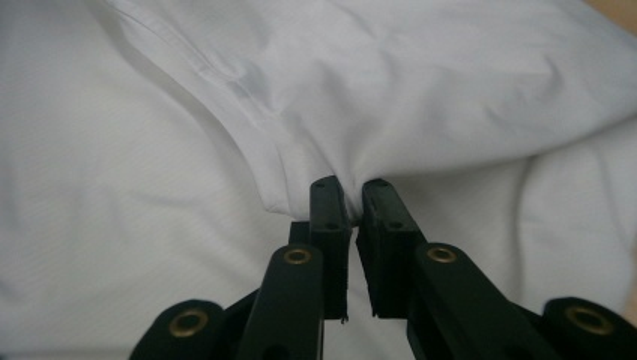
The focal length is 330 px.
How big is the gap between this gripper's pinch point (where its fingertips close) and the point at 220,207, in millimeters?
78

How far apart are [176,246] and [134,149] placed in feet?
0.204

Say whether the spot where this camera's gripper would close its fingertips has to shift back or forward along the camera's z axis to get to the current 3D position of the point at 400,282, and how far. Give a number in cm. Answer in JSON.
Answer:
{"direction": "back", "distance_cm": 3.6}

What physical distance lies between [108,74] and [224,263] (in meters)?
0.140

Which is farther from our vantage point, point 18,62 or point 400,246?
point 18,62

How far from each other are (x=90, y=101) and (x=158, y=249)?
104 mm

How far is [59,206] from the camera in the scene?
0.551 feet

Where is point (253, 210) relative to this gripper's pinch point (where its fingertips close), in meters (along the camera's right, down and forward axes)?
(-0.041, 0.009, 0.051)

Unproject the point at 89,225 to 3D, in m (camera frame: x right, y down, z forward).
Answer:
(-0.115, 0.023, 0.164)

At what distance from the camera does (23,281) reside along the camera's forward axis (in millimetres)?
155

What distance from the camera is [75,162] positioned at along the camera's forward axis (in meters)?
0.177

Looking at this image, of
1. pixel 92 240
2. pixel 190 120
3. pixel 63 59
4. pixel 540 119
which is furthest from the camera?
pixel 63 59

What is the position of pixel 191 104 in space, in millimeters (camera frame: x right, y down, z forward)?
(-73, -43, 187)

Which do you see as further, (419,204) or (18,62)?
(18,62)

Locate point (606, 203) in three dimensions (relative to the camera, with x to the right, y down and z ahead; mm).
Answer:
(107, 9, 121)

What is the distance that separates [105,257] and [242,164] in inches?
3.13

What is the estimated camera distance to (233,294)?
14.9cm

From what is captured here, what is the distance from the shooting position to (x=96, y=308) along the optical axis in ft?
0.490

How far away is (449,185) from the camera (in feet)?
0.486

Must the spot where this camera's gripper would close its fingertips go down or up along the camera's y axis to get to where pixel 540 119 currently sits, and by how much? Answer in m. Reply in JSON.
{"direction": "up", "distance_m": 0.031}

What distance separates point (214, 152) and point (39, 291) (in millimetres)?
104

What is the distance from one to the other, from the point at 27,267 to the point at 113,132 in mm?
78

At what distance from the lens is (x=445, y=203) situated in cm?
14.9

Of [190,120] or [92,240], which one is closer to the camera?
[92,240]

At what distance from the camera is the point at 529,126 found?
0.130 m

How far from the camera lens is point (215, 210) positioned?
164 millimetres

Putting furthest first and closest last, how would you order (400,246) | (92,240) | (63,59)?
1. (63,59)
2. (92,240)
3. (400,246)
